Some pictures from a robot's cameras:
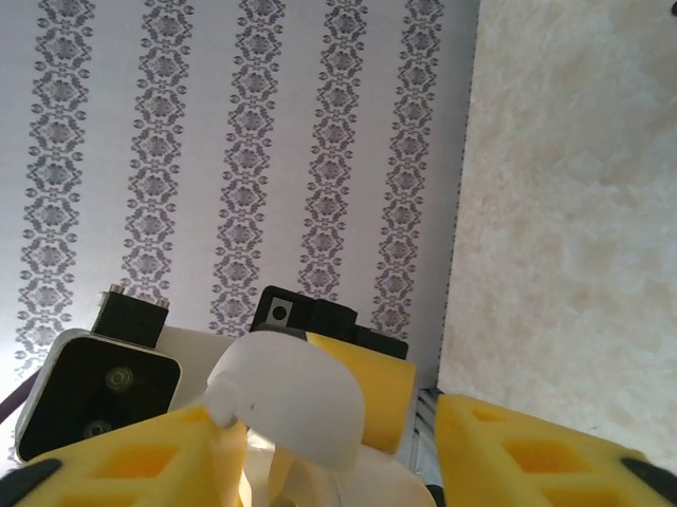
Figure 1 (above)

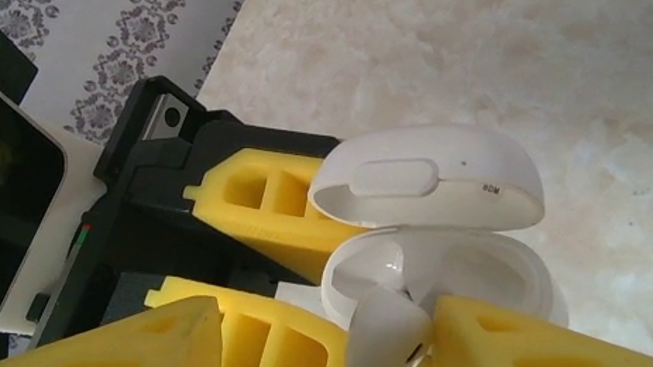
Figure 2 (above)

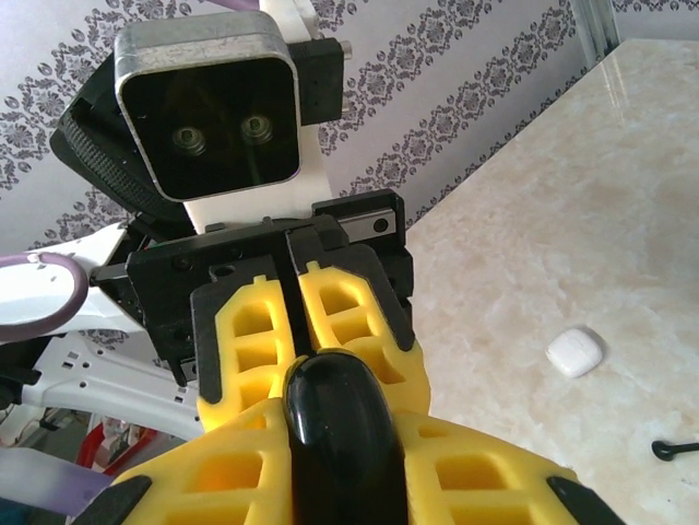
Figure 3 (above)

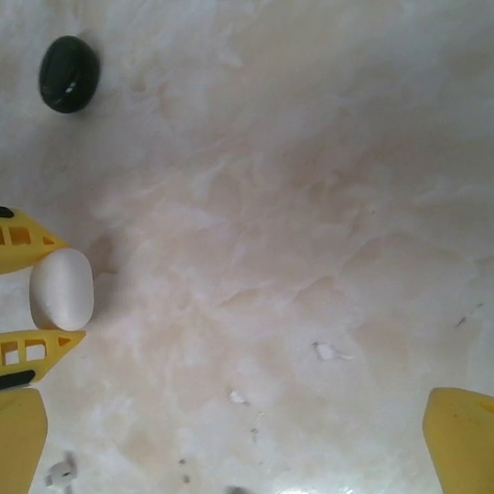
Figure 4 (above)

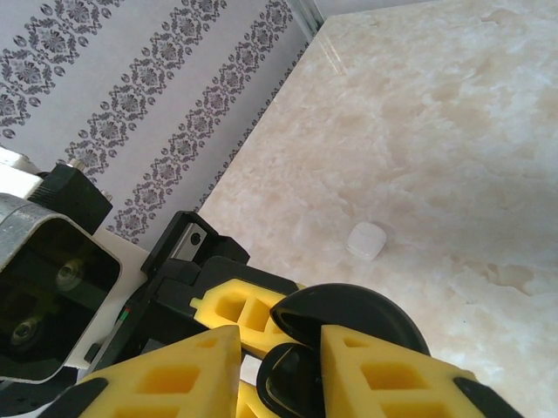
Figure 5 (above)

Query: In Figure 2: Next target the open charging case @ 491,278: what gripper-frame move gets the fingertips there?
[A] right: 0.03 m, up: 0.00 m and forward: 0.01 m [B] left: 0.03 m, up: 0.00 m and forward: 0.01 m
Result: A
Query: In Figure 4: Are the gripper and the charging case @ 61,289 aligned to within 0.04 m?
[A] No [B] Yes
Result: A
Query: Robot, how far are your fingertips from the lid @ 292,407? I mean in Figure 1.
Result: 0.03 m
